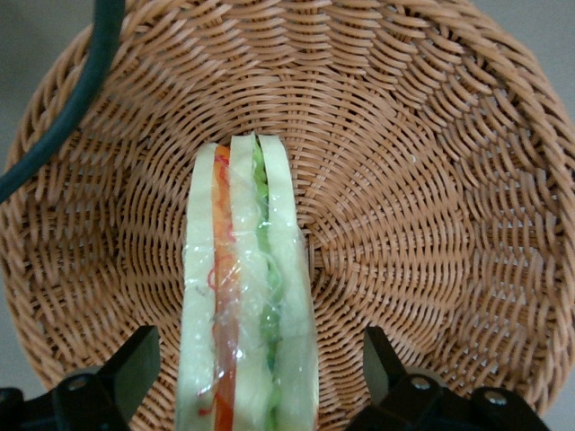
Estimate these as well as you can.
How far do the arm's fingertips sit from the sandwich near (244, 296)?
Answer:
3.9 centimeters
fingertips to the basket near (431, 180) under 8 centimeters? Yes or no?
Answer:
no
